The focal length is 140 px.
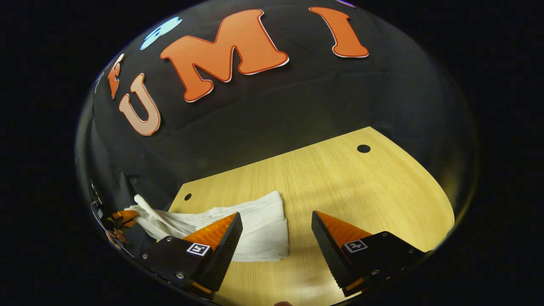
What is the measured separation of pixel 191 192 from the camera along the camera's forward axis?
0.603 meters

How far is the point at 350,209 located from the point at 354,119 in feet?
1.345

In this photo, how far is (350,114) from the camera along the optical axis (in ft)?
1.519

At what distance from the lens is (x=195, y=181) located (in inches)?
26.77

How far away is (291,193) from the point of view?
1.379ft

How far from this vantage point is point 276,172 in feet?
1.733

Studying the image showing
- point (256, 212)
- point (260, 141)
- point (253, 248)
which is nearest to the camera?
point (253, 248)

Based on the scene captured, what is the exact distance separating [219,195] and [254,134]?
0.321 metres

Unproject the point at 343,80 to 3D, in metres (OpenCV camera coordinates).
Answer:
(0.245, -0.297, 0.355)

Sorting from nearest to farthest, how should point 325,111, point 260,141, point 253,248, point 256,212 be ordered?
point 253,248 < point 256,212 < point 325,111 < point 260,141

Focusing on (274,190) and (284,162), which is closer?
(274,190)

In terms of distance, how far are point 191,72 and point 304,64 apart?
35.2 cm

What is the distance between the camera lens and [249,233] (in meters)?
0.329

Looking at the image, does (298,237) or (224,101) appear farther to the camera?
(224,101)

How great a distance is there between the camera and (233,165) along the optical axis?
0.633 m

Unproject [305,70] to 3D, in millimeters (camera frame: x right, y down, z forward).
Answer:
(101, -301, 334)

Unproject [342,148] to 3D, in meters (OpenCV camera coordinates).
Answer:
(0.272, -0.033, 0.484)

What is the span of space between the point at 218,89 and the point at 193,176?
1.802 feet

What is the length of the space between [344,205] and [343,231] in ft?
0.872

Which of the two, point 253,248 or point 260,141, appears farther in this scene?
point 260,141

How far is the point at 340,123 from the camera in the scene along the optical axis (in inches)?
19.59

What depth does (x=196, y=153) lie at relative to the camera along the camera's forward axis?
1.809 feet

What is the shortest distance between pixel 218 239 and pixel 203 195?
0.562 metres
